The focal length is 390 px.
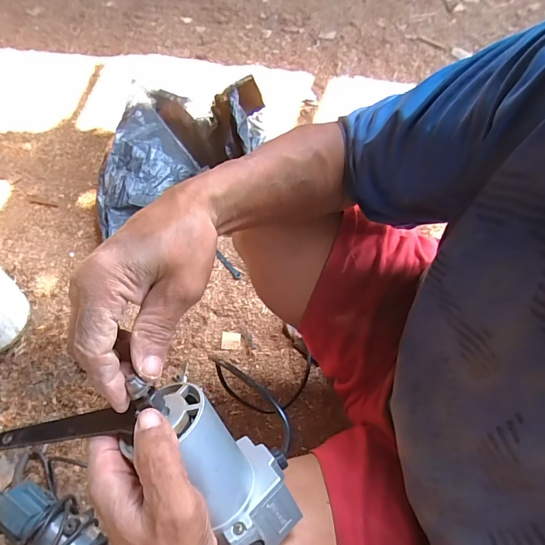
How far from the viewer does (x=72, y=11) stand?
1237 mm

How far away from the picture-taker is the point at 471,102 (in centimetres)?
29.7

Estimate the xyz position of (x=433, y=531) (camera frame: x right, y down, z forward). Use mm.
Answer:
(126, 206, 310)

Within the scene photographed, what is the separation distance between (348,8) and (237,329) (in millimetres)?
1184

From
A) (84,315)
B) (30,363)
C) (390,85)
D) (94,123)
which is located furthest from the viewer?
(390,85)

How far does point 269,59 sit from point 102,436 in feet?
4.138

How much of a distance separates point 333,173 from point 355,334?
0.187 m

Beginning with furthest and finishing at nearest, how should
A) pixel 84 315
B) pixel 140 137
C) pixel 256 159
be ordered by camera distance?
pixel 140 137
pixel 256 159
pixel 84 315

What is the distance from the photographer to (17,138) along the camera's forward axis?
38.87 inches

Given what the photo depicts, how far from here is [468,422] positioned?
0.318 m

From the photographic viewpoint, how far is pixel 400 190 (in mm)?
367

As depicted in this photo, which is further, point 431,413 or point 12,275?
point 12,275

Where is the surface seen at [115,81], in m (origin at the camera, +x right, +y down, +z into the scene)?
(-0.455, -0.541, 1.129)

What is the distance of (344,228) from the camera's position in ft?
1.464

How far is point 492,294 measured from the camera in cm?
29.8

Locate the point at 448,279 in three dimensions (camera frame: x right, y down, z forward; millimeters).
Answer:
(140, 8, 341)

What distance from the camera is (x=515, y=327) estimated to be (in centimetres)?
28.2

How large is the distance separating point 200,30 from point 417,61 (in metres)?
0.668

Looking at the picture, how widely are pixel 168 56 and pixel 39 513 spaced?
1179 millimetres

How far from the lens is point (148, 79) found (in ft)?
3.879

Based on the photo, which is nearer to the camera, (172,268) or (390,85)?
(172,268)

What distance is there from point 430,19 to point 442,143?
1364 millimetres

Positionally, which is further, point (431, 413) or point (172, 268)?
point (431, 413)
